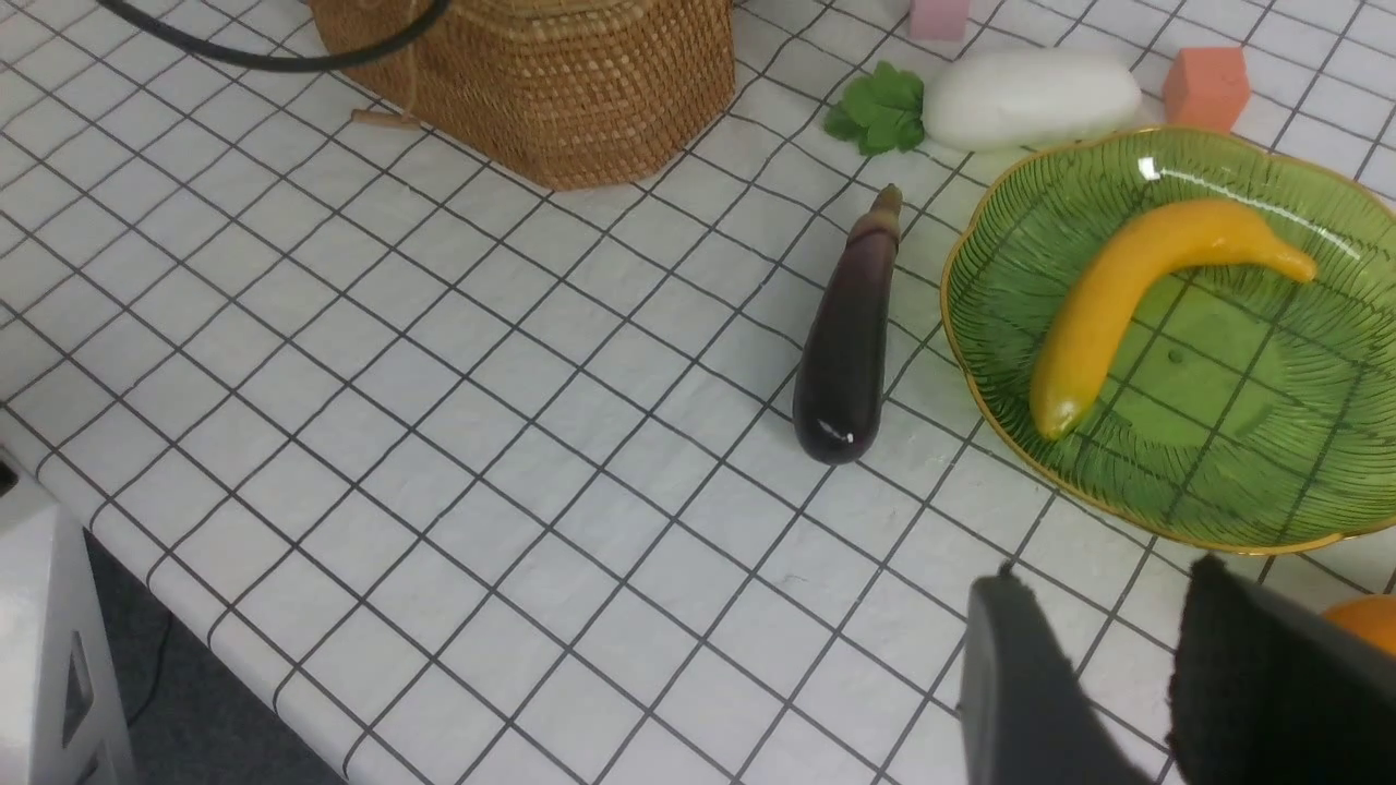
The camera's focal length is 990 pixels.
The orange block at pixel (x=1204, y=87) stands 3.8 centimetres high.
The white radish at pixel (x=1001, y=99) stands 4.6 centimetres high.
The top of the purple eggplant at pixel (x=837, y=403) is 3.7 centimetres above the tabletop.
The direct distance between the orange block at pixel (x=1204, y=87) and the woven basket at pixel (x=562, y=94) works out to 36.5 centimetres.
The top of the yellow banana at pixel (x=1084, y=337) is 5.3 centimetres above the tabletop.
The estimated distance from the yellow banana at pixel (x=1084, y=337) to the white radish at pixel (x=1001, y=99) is 17.6 centimetres.
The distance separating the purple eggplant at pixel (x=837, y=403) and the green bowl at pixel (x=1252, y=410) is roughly 21.6 centimetres.
